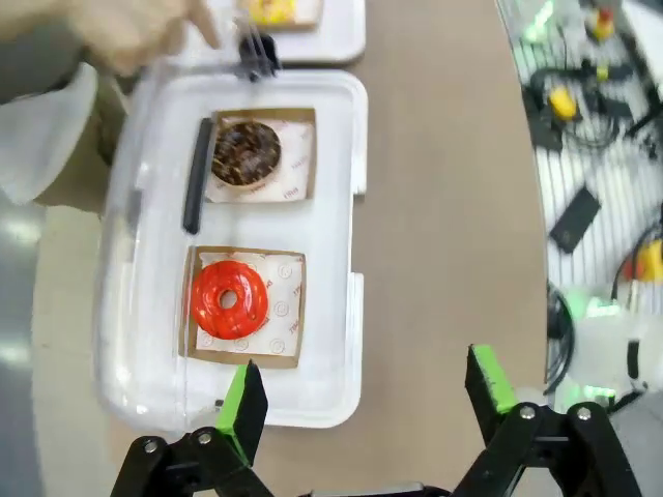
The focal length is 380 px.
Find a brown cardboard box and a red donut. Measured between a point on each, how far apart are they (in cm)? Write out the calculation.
Brown cardboard box: pixel (190, 326), depth ≈ 41.3 cm
Red donut: pixel (224, 276), depth ≈ 40.6 cm
Gap in the image plane ≈ 7.4 cm
Depth gap = 41.3 - 40.6 = 0.7 cm
Straight-line distance = sqrt(gap in the image plane^2 + depth gap^2) = sqrt(7.4^2 + 0.7^2) = 7.4 cm
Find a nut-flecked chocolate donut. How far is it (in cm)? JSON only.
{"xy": [247, 149], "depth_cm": 45.4}
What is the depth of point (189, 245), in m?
0.44
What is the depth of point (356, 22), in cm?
51.3
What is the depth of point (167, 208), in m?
0.44
